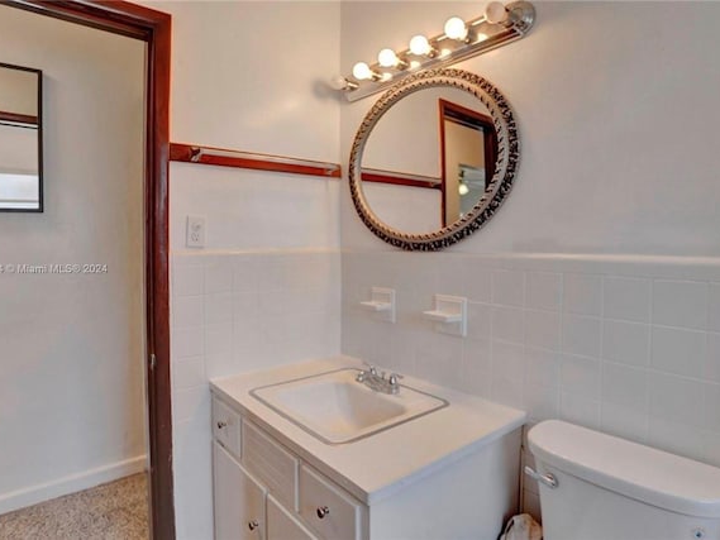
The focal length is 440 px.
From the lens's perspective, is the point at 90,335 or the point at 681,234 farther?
the point at 90,335

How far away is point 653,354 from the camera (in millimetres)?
1020

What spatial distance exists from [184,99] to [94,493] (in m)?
1.93

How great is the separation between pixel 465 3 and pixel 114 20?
108 cm

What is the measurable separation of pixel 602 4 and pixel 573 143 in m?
0.33

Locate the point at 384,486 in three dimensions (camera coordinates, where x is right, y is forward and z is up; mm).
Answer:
(48, 896, -439)

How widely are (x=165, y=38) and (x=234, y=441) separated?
131 centimetres

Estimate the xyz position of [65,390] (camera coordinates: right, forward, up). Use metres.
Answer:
(-1.41, 2.08, -0.57)

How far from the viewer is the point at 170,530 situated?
1.48 meters

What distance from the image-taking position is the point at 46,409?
2.03 metres

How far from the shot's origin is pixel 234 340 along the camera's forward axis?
1.59 m

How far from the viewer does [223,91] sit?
1539 mm

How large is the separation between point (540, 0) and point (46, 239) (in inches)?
84.3

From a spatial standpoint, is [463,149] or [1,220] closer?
[463,149]

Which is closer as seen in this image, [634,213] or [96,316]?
[634,213]

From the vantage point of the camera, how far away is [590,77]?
1.12m

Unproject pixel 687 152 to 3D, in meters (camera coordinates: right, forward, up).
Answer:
(0.71, 0.97, 0.26)

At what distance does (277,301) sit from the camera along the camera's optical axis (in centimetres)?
169

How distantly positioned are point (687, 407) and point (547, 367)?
0.31 meters

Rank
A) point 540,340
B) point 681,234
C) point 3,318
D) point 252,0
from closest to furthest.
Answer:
point 681,234 → point 540,340 → point 252,0 → point 3,318

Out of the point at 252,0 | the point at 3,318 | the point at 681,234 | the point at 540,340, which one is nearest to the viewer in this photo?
the point at 681,234

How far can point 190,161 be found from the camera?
4.80ft

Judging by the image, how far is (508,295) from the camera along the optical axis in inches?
50.6
